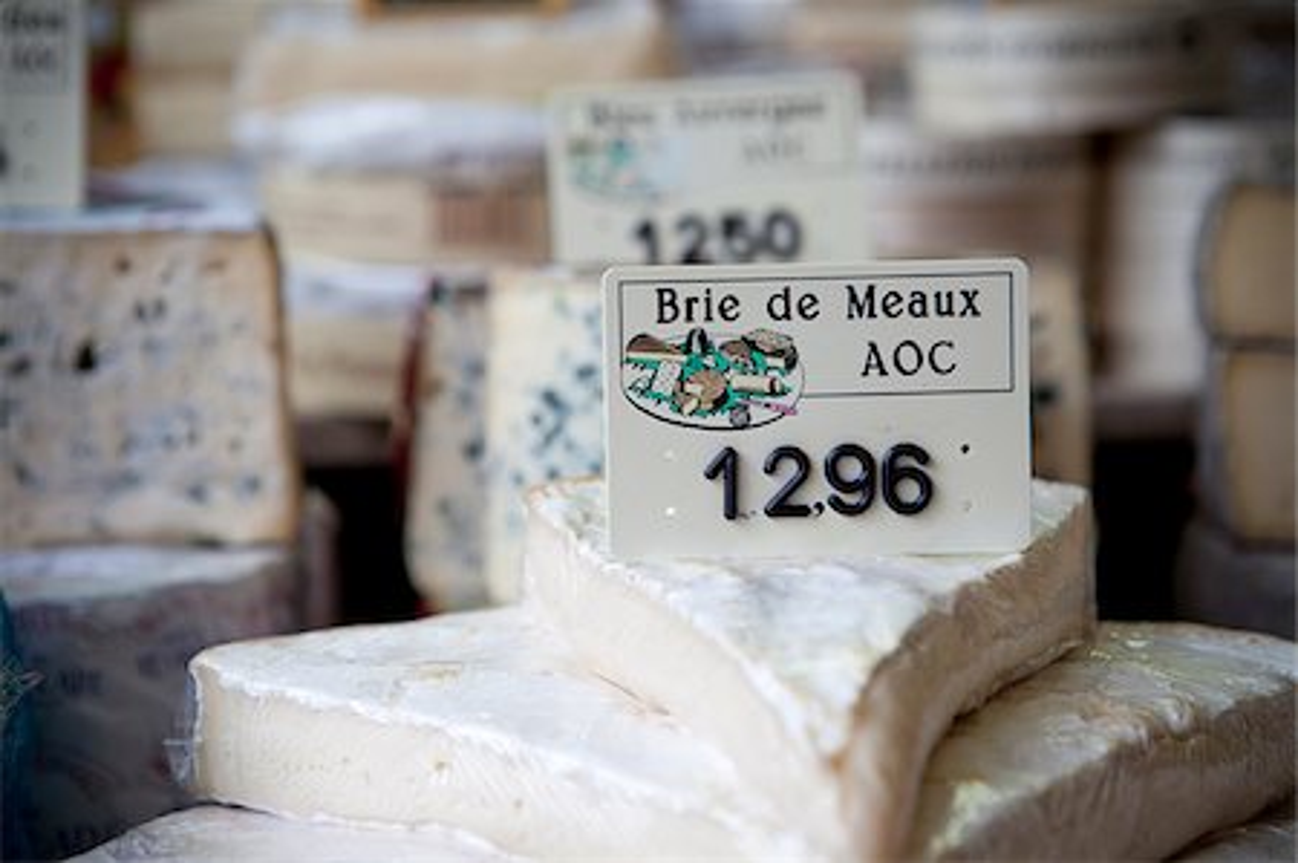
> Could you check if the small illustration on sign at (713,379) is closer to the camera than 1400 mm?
Yes
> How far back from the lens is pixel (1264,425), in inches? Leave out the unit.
39.2
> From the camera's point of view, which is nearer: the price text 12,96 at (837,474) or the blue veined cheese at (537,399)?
price text 12,96
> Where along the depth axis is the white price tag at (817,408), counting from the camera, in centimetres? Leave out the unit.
74.6
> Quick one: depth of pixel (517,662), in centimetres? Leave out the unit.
77.7
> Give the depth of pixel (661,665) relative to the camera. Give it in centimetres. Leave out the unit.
72.1
